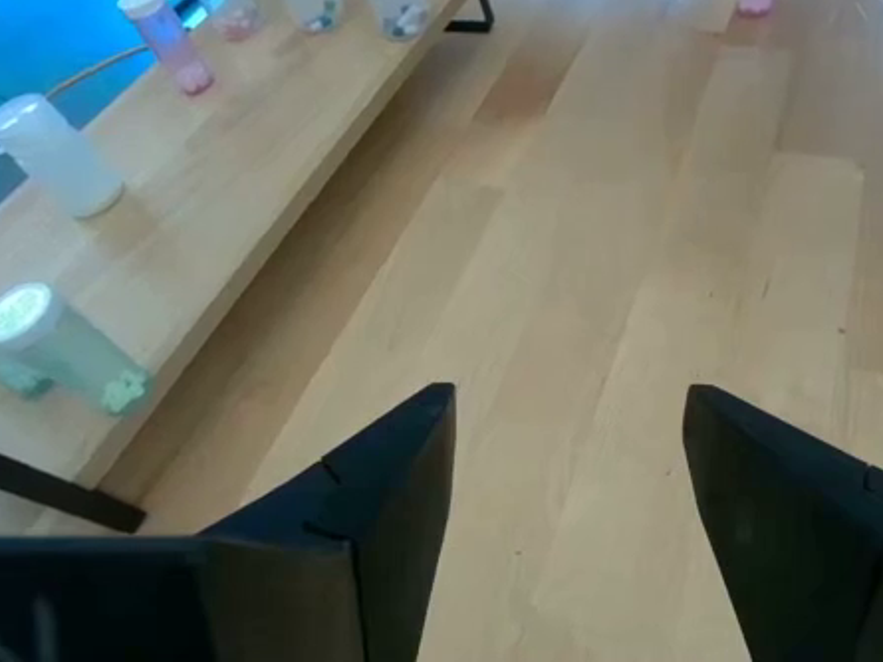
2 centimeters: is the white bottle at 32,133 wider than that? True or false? true
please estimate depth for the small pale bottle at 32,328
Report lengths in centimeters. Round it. ~23 centimeters
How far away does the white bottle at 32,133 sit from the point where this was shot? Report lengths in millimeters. ~326 millimeters
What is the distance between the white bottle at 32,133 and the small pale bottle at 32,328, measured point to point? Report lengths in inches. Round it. ~6 inches
